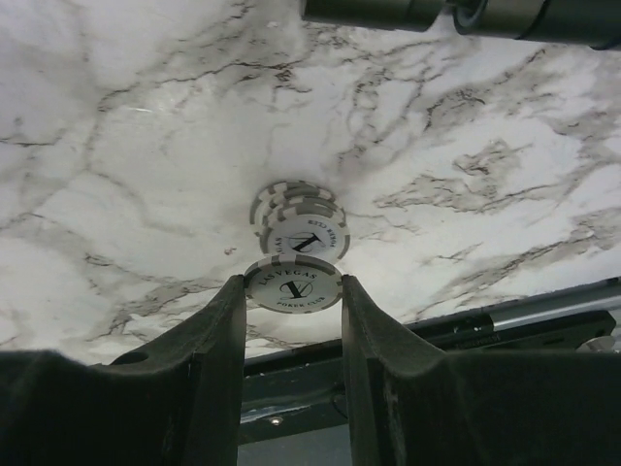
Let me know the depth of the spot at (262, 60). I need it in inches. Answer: 5.5
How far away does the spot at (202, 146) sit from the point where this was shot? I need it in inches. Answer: 6.3
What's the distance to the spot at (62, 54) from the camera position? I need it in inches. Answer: 5.2
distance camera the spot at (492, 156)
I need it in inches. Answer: 7.0
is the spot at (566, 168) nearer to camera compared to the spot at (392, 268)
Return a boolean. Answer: True
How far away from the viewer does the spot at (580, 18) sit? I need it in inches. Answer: 4.6
